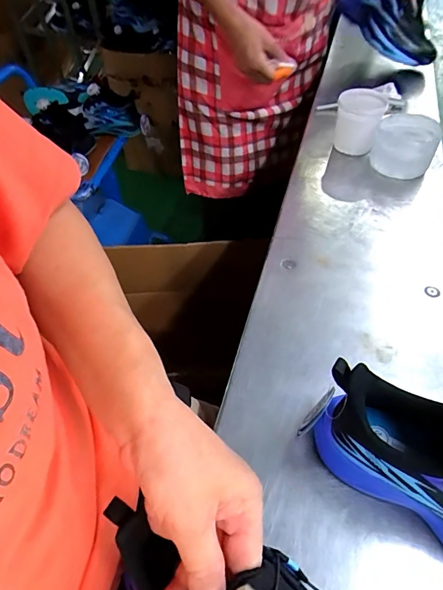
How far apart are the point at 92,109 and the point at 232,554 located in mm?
1021

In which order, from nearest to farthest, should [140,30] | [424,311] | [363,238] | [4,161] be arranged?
1. [4,161]
2. [424,311]
3. [363,238]
4. [140,30]

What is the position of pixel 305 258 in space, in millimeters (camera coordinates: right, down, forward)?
(112, -49, 519)

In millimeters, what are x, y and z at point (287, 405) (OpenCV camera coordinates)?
(66, 110, 386)

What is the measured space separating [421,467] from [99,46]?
1.959 m

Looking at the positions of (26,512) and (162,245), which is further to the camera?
(162,245)

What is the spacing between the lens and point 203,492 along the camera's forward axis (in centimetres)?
19.9

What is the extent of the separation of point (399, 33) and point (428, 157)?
20.40 inches

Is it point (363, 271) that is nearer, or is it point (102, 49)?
point (363, 271)

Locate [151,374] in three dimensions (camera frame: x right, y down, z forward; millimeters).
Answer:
(-40, 46, 226)

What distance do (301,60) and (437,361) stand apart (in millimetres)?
760

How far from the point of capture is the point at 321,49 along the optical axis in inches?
35.52

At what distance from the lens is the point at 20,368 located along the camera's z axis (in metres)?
0.183

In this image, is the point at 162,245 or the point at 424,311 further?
the point at 162,245

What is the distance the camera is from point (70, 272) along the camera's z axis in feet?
0.858

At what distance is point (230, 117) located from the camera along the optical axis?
0.901 meters

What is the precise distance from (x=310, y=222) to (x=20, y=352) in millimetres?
456

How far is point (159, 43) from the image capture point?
1.478 metres

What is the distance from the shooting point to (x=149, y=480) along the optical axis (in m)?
0.203

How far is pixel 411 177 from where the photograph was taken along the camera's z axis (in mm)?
616

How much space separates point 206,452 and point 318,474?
0.594 ft

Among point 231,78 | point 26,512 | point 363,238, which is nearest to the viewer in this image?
point 26,512

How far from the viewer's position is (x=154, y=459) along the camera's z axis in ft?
0.657
